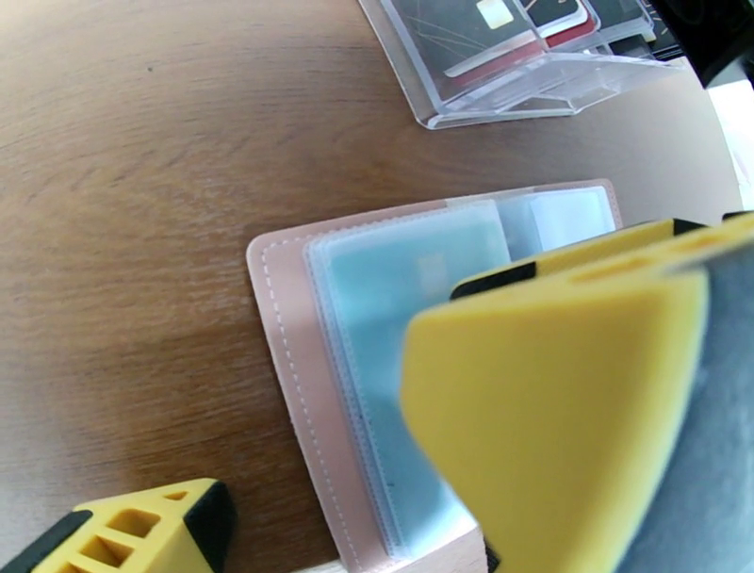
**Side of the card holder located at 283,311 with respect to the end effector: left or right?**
Left

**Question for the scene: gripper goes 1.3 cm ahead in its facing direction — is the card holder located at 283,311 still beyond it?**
Yep

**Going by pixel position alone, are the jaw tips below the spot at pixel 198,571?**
Nope

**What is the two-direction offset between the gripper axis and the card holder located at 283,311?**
Left by 2.1 cm and up by 3.8 cm

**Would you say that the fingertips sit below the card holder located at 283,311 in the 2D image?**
Yep

